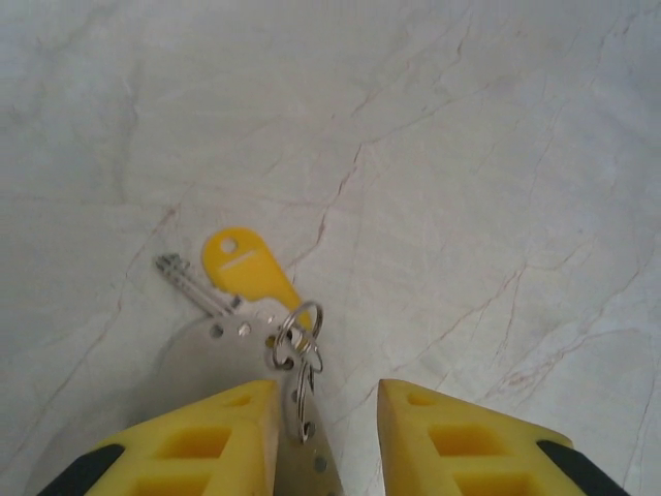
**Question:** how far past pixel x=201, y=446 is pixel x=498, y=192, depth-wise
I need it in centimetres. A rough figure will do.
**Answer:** Roughly 11 cm

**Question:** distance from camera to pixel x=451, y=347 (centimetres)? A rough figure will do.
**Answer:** Roughly 15 cm

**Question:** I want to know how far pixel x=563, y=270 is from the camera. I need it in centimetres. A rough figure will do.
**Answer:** Roughly 18 cm

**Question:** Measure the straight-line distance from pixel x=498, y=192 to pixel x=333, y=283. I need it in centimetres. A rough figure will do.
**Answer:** Roughly 9 cm

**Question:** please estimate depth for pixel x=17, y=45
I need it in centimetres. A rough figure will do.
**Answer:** Roughly 15 cm

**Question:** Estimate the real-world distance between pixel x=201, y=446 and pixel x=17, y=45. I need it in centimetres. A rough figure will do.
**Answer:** Roughly 17 cm

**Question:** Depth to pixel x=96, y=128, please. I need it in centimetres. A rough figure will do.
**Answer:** Roughly 15 cm

